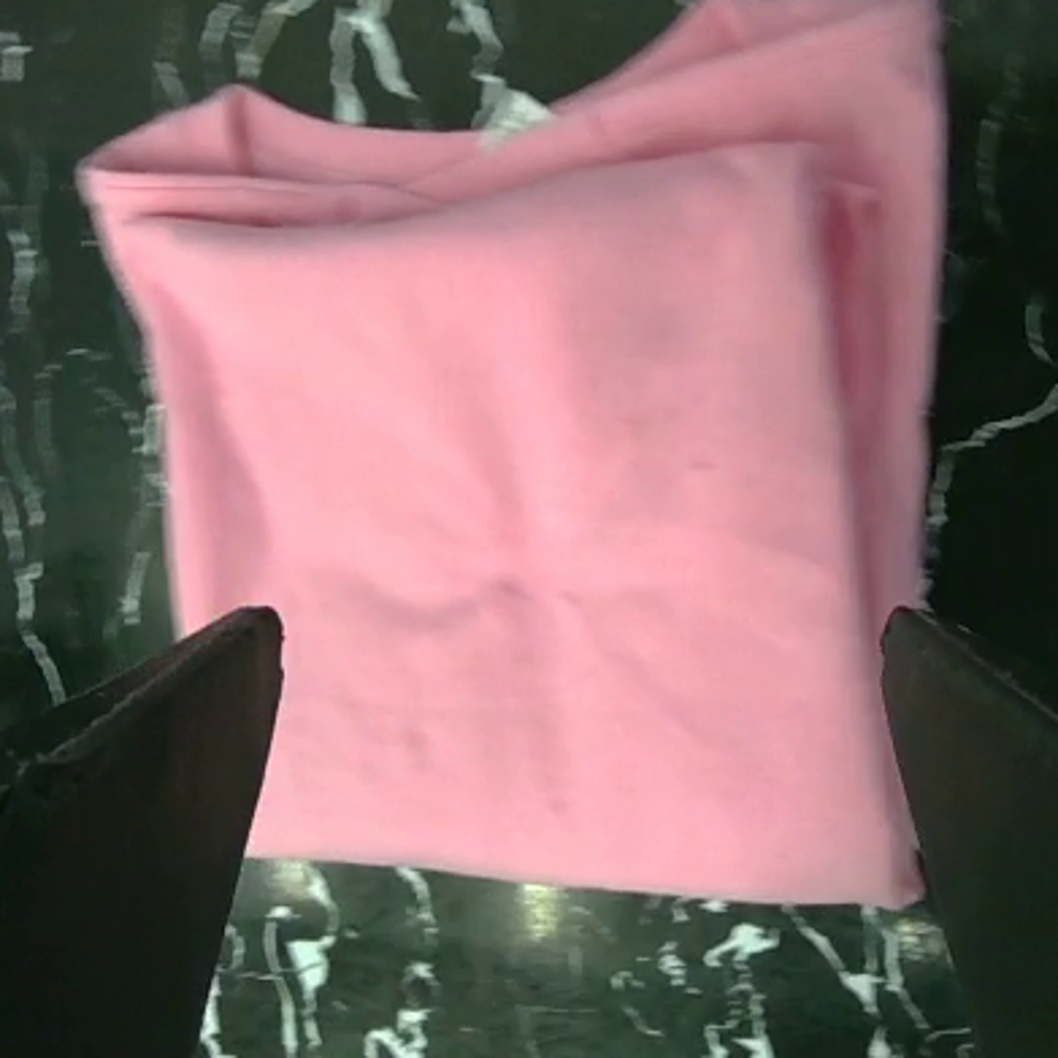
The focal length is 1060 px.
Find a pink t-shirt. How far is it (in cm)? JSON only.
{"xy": [545, 412], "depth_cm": 27.3}
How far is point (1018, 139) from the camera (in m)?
0.26
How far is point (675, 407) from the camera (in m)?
0.26
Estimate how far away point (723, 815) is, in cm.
27.3
